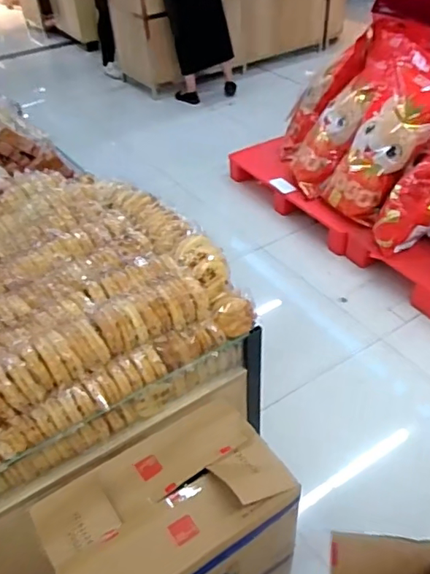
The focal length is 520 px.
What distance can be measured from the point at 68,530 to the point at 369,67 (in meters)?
2.424

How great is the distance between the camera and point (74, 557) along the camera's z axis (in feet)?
2.625

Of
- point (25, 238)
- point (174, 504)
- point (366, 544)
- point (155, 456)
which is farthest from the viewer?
point (25, 238)

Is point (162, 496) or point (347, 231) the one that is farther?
point (347, 231)

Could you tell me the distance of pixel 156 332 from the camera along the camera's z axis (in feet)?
3.005

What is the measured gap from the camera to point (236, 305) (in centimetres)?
99.2

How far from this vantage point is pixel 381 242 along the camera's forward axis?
227.1cm

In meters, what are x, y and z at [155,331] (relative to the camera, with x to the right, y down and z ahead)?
(-0.104, 0.079, 0.913)

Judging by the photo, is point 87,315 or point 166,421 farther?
point 166,421

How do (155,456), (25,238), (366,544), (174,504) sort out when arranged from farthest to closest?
(25,238)
(155,456)
(174,504)
(366,544)

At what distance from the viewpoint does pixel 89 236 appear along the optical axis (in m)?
1.087

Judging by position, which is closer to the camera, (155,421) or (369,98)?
(155,421)

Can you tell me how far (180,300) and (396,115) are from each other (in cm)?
171.9

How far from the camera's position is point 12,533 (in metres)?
0.921

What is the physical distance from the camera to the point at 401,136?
2270mm

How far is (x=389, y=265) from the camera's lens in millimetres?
2240

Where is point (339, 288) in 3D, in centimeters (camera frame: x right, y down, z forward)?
(57.1, 1.2, 238.9)

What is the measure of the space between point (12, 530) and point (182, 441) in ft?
1.129

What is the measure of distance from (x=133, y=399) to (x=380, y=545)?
53.4 cm

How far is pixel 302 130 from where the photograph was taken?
2.805 metres

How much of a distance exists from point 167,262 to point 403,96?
5.410 ft

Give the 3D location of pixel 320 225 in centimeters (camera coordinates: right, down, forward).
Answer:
(52.6, -30.2, 262.8)

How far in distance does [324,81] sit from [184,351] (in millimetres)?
2204
